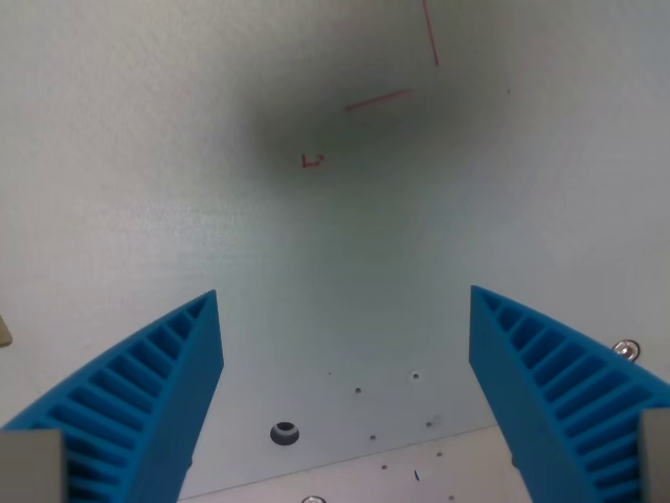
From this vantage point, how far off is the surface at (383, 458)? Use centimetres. around 40.9 cm
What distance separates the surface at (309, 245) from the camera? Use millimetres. around 348 mm
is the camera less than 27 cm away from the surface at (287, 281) no
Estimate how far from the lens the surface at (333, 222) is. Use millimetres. around 343 mm
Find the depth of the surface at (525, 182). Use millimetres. around 337 mm
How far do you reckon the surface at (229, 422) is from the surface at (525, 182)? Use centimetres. around 22.5 cm
